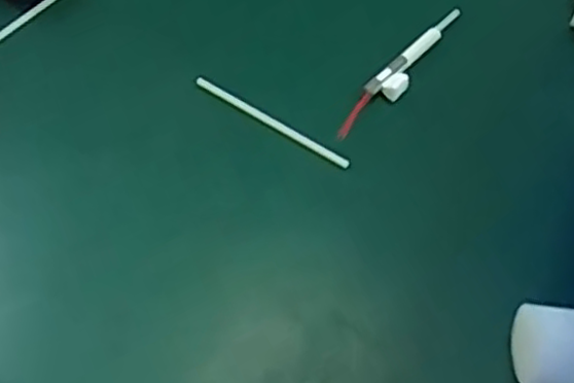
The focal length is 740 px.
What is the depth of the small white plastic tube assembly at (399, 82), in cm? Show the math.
Edge pixels: (458, 8), (339, 140)
Real span ≈ 6.3 cm
Apparent span = sqrt((458 - 339)^2 + (140 - 8)^2) = 178 px
Depth = focal length * real span / apparent span = 740 * 6.3 / 178 = 26.2 cm
